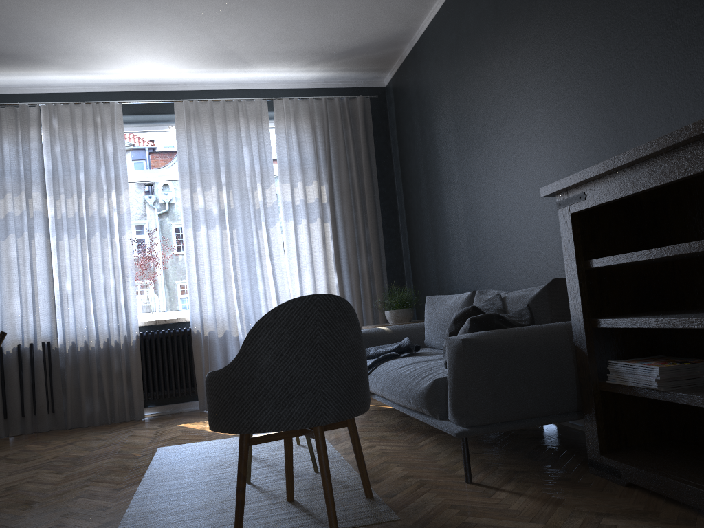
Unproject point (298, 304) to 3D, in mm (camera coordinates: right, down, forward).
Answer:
(-181, 103, 2070)

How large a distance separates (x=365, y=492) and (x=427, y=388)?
22.1 inches

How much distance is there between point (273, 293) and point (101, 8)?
2.61 meters

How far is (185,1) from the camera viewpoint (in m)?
4.24

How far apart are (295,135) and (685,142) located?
14.1 feet

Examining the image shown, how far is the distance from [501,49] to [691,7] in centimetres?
154

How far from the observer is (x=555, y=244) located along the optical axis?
3320 mm

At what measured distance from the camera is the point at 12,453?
4208mm

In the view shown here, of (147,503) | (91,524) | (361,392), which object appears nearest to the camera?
(361,392)

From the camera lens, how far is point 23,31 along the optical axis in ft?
14.5

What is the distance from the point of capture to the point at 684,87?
235cm

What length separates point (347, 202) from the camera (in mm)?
5707

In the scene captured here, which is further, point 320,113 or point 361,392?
point 320,113

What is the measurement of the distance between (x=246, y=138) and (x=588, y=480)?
13.9ft

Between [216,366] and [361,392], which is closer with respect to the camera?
[361,392]

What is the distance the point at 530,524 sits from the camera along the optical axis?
1955 mm

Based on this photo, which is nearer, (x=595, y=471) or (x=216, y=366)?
(x=595, y=471)

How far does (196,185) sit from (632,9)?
388 centimetres

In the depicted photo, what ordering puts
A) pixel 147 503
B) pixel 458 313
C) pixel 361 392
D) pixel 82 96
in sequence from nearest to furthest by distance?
pixel 361 392 → pixel 147 503 → pixel 458 313 → pixel 82 96

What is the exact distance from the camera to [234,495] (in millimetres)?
2619

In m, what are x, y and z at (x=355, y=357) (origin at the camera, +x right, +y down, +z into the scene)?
(0.01, 0.31, 2.23)

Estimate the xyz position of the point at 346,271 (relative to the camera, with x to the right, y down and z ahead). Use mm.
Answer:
(-48, -24, 5695)

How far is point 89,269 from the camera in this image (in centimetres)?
522
